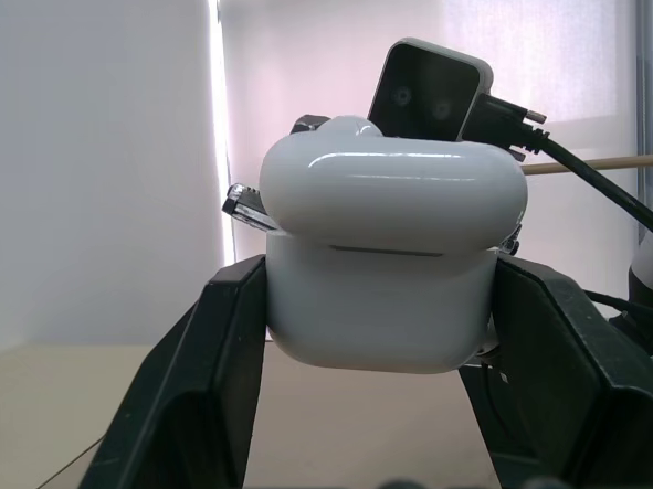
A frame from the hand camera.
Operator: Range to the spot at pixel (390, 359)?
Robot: 0.09 meters
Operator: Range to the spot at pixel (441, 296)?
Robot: 0.09 meters
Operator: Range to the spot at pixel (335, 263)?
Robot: 0.09 meters
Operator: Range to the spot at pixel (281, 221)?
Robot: 0.08 meters
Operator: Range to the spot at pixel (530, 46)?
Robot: 1.03 meters
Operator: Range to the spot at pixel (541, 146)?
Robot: 0.18 meters
